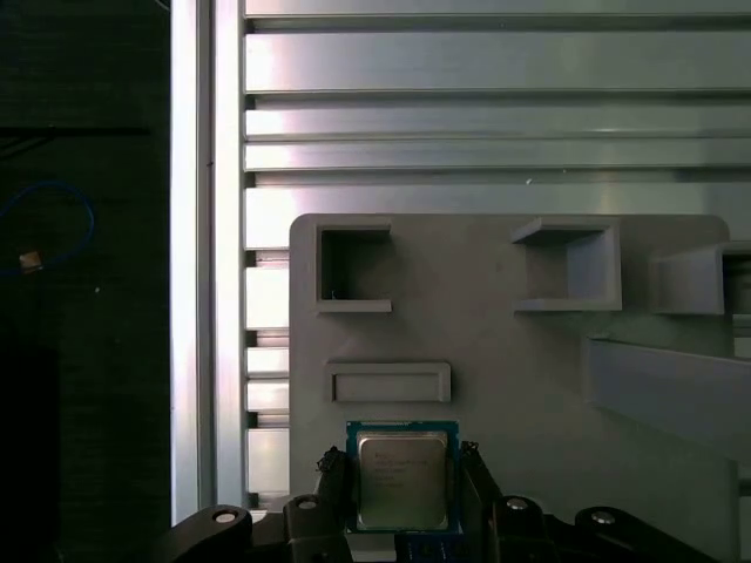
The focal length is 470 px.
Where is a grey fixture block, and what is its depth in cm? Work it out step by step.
Location: (705, 280)
Edges: (700, 248), (700, 313)
Span in the image = 313 - 248 = 65 px
Physical span: about 2.8 cm
Distance from the camera = focal length * physical span / span in the image = 470 * 2.8 / 65 = 20.2 cm
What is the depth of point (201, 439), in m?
0.228
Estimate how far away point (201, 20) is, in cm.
23.6
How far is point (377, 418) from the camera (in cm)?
21.3
